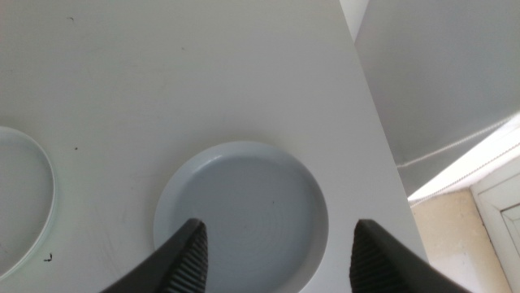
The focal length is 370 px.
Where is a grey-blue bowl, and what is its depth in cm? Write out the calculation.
Location: (242, 213)
Opposite edges: (154, 216), (327, 216)
Size in the image = 327 − 154 = 173 px
True size ≈ 18.9 cm
Distance from the camera = focal length × true size ÷ size in the image = 370 × 18.9 ÷ 173 = 40.4 cm
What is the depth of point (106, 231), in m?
0.417
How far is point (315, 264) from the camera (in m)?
0.367
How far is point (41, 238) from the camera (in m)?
0.394
